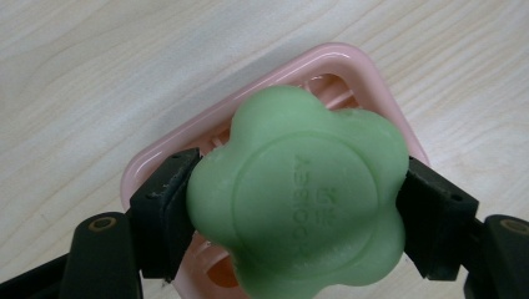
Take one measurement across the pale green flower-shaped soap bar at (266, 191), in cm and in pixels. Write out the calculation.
True size ≈ 5.7 cm
Edges: (189, 188), (394, 197)
Size in pixels = √((394 - 189)² + (197 - 188)²) = 205 px
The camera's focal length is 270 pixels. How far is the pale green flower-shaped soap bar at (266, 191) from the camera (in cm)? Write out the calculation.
Distance from the camera = focal length × true size / size in pixels = 270 × 5.7 / 205 = 7.5 cm
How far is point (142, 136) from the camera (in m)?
0.142
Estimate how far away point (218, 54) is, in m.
0.141
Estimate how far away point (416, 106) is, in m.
0.147
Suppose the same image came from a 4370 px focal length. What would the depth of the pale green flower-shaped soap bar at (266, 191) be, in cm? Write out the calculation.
Distance from the camera = focal length × true size / size in pixels = 4370 × 5.7 / 205 = 121.5 cm
